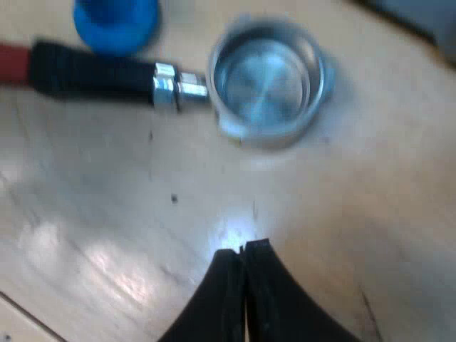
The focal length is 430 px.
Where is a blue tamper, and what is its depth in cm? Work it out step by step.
Location: (114, 22)
Edge pixels: (75, 28), (158, 28)
Apparent span = 158 - 75 = 83 px
True span ≈ 4.6 cm
Depth = focal length * true span / apparent span = 430 * 4.6 / 83 = 23.8 cm
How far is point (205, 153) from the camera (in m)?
0.251
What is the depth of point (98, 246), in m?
0.251
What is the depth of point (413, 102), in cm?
24.4
